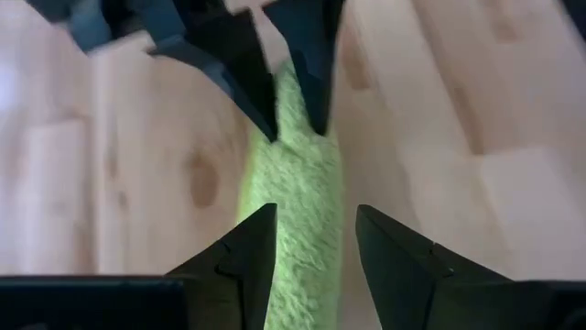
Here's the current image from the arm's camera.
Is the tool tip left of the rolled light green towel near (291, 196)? no
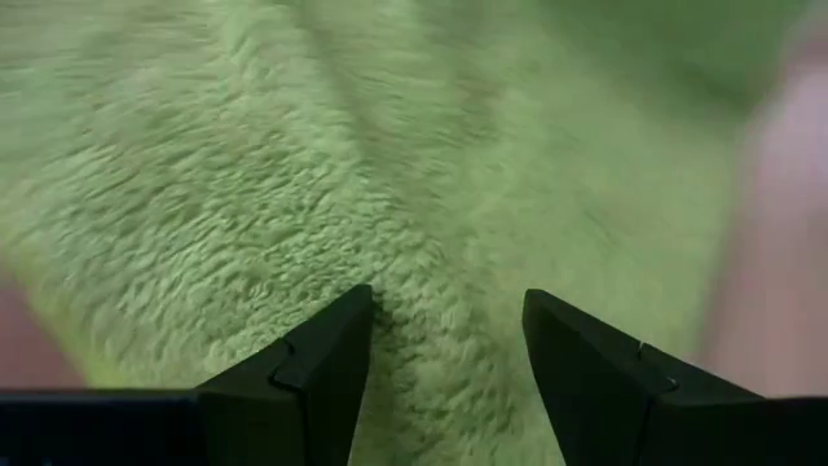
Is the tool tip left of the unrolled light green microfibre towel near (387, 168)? no
